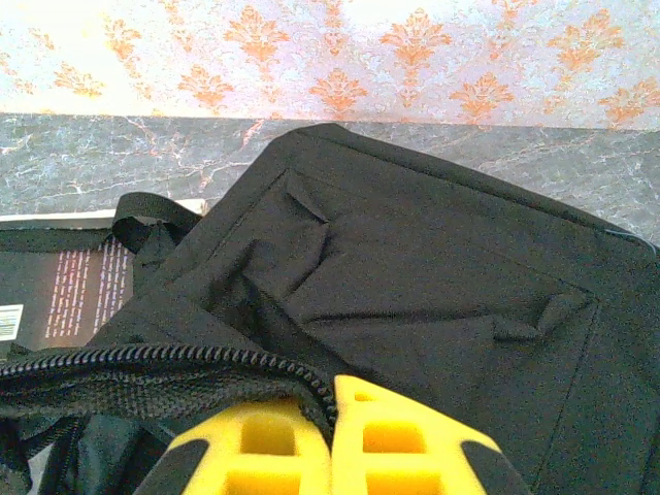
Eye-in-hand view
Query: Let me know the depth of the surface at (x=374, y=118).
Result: approx. 440mm
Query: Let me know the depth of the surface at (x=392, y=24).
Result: approx. 341mm
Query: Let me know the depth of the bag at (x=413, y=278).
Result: approx. 303mm
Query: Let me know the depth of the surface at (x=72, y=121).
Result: approx. 466mm
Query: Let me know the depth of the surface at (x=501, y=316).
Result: approx. 280mm
